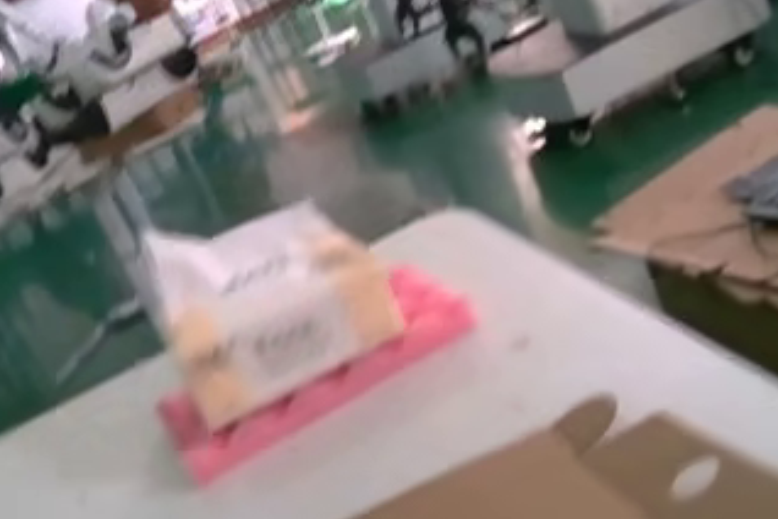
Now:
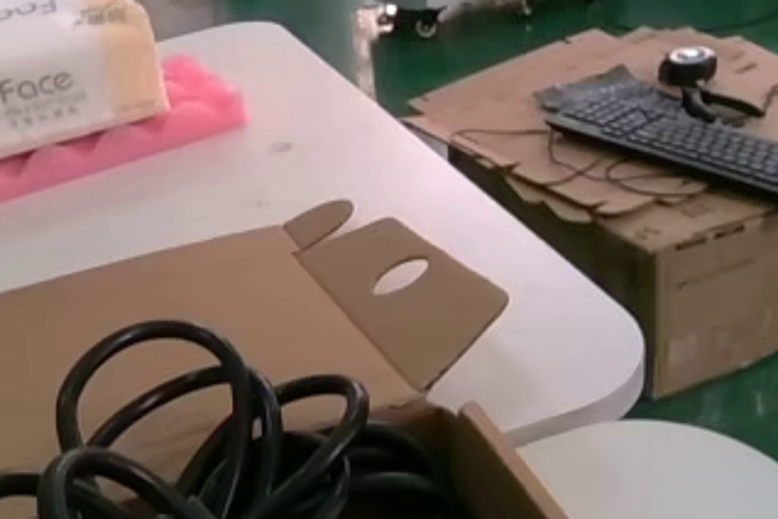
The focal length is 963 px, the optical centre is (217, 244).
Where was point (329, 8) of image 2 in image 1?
[474, 135]
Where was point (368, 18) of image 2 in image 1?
[517, 138]
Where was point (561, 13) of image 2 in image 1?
[716, 88]
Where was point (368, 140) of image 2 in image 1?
[600, 321]
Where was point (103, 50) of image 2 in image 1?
[340, 293]
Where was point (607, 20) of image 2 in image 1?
[771, 85]
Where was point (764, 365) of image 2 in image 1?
out of view
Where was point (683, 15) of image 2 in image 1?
out of view
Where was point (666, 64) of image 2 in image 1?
out of view
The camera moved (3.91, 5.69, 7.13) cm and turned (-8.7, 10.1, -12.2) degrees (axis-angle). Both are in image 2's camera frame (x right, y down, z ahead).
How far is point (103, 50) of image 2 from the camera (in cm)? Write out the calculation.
Same point in image 1: (340, 293)
Lens distortion: small
Without the rotation = (340, 293) rotated by (8.7, -10.1, 12.2) degrees = (173, 154)
Parallax in y = 154 - 50 = 104 px
Pixels from centre = 154 - 244 = -90 px
Depth = (focal length · move down - pixels from centre · move ahead) / parallax = (963 · 5.69 - (-90) · 7.13) / 104 = (5479.47 - (-641.7)) / 104 = 6121.17 / 104 = 58.9 cm
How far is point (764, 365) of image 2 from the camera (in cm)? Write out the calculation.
Same point in image 1: out of view, so can't triangulate
Estimated depth ≈ 127.5 cm
